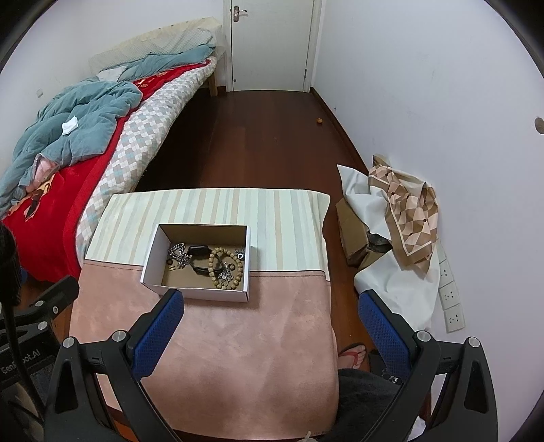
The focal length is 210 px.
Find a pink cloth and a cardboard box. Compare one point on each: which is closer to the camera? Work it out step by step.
Pink cloth: pixel (252, 370), depth ≈ 29.6 cm
Cardboard box: pixel (354, 231), depth ≈ 81.0 cm
Comparison: 29.6 < 81.0
Closer: pink cloth
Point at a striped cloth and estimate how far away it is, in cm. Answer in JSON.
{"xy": [284, 220], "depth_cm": 46.6}
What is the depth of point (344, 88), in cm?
124.3
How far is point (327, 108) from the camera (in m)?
1.65
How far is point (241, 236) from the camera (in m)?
0.39
